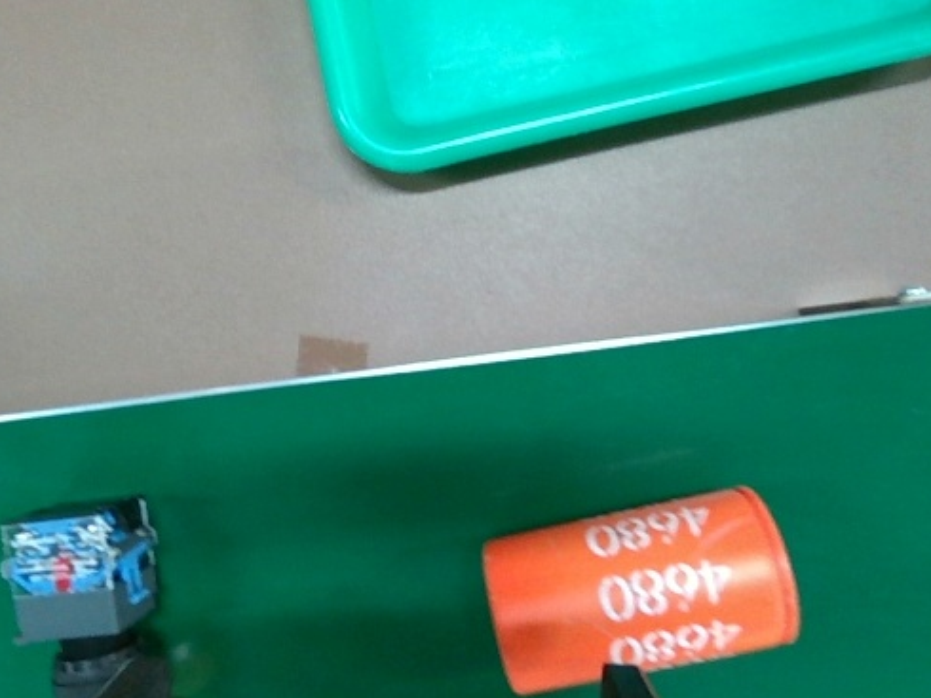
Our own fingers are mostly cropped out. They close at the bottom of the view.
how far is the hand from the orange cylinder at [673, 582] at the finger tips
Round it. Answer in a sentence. The distance from the fingertips to the orange cylinder at [673, 582] is 3 inches.
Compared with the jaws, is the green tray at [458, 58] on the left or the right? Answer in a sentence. The green tray at [458, 58] lies to the gripper's right.
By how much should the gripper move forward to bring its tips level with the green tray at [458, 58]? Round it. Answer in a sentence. In the gripper's forward direction, the gap from the tips to the green tray at [458, 58] measures 6 inches.
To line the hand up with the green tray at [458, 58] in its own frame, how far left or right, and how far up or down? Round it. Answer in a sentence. Aligning the claw with the green tray at [458, 58] in the gripper's frame takes 1 inch to the right and 7 inches up.
